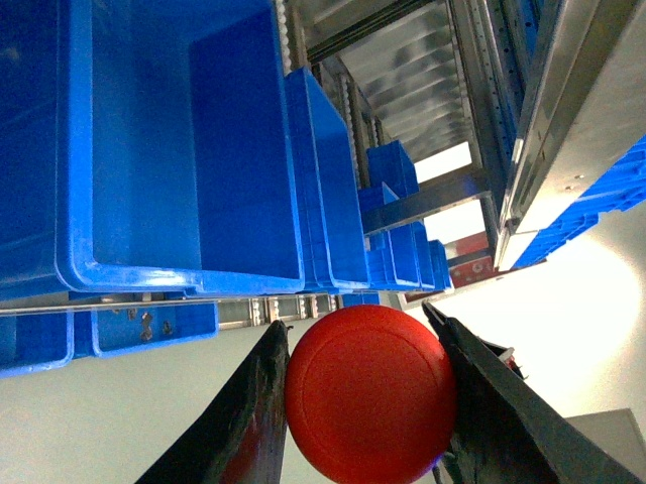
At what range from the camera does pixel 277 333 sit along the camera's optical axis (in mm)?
91

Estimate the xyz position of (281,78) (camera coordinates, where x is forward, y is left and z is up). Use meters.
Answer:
(0.633, 0.065, 0.265)

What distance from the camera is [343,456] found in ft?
0.270

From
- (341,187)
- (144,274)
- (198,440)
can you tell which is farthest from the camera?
(341,187)

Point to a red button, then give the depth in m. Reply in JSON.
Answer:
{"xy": [368, 393], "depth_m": 0.084}

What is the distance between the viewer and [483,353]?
0.082 metres

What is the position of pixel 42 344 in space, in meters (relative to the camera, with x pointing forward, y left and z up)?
(0.810, 0.568, -0.200)

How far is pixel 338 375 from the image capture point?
0.279 feet

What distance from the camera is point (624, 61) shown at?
230 mm

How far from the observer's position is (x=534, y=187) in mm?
555

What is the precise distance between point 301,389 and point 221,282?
334 millimetres

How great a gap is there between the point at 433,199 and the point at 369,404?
106.1 cm

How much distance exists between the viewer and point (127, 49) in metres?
0.560

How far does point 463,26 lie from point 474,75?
15.1 cm

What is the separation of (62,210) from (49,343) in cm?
70.7

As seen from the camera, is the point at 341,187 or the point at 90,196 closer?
the point at 90,196

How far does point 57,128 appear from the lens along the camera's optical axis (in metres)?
0.270

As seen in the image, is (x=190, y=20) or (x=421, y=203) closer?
(x=190, y=20)
